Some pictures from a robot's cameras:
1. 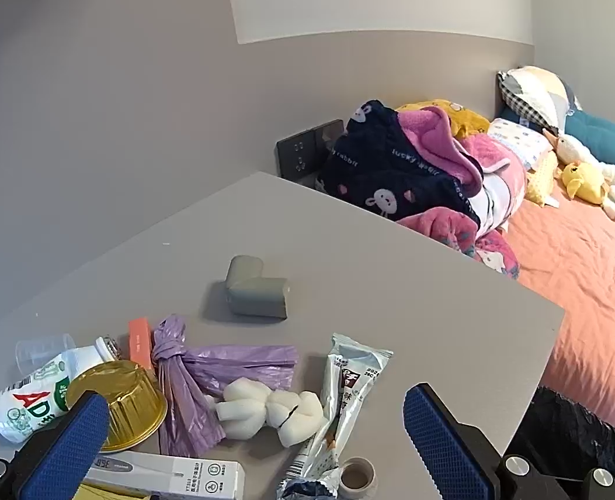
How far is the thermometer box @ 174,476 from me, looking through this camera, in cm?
Roughly 18.1 centimetres from the viewpoint.
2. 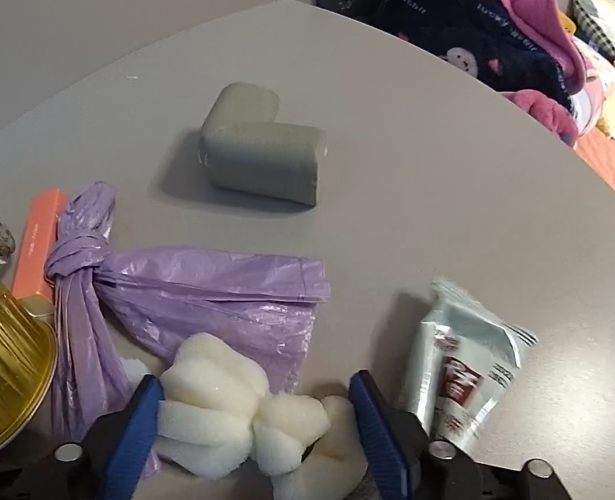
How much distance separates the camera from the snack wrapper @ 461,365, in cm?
Roughly 10.5 centimetres.
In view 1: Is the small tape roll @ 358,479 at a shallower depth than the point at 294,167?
yes
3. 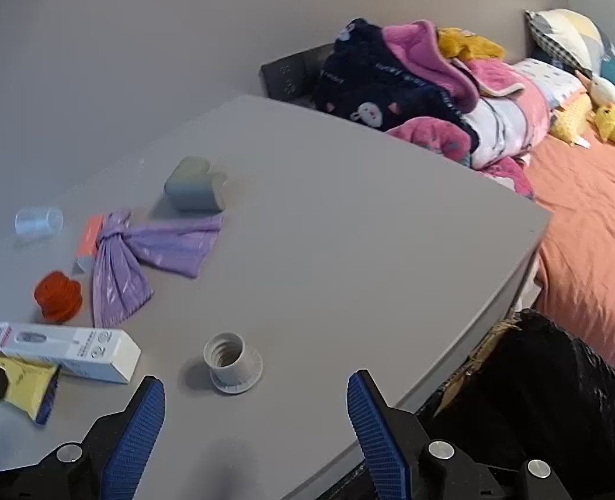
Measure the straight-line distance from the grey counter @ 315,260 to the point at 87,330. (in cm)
Close to 17.1 centimetres.
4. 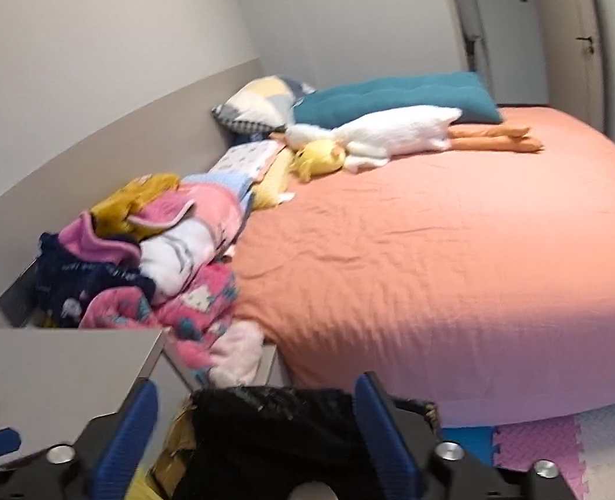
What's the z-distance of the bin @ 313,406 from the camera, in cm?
The bin @ 313,406 sits about 38.9 centimetres away.
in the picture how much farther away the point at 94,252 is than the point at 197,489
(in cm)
21.7 centimetres, approximately.
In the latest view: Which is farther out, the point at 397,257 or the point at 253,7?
I think the point at 253,7.
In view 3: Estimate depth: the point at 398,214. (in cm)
28.4 centimetres from the camera.
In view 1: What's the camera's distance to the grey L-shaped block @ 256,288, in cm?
Around 31.6 centimetres.
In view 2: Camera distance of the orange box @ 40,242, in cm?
I'd estimate 13.5 centimetres.
